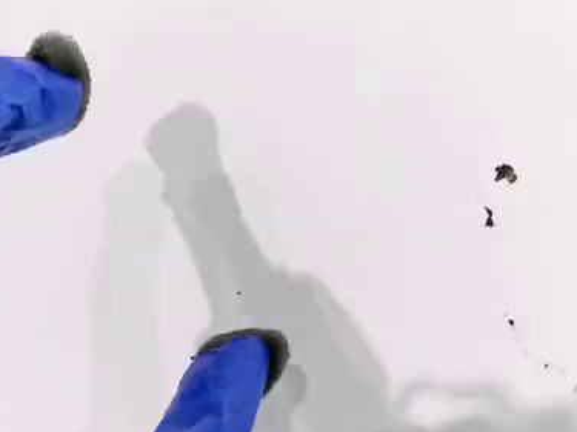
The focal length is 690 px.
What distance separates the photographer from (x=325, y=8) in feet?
0.495

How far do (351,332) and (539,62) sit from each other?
0.068 meters

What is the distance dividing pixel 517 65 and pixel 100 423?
0.146m

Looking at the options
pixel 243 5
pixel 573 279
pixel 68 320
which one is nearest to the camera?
pixel 573 279

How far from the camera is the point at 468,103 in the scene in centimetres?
13.8

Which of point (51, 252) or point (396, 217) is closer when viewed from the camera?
point (396, 217)

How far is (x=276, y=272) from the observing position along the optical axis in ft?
0.538

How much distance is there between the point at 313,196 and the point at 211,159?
0.029 metres

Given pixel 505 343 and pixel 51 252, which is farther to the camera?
pixel 51 252

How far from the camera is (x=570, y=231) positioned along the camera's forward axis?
0.130 meters

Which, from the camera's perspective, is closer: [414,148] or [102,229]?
[414,148]

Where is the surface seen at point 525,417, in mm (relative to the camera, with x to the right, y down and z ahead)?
(48, 41, 137)

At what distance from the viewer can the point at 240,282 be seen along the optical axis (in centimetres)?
16.9

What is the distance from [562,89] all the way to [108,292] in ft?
0.413

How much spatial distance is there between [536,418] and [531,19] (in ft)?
0.253

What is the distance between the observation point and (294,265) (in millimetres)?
161

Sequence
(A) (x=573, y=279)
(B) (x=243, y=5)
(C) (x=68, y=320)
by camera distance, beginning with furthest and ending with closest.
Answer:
1. (C) (x=68, y=320)
2. (B) (x=243, y=5)
3. (A) (x=573, y=279)

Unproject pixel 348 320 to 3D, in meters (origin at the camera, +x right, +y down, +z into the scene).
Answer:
(0.014, 0.024, 0.155)

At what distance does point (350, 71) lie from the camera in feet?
0.490

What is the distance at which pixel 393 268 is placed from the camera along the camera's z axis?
149 millimetres

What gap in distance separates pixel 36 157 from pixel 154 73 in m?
0.051

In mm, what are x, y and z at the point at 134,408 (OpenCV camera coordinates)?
(-42, 53, 190)

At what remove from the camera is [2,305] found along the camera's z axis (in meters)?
0.217
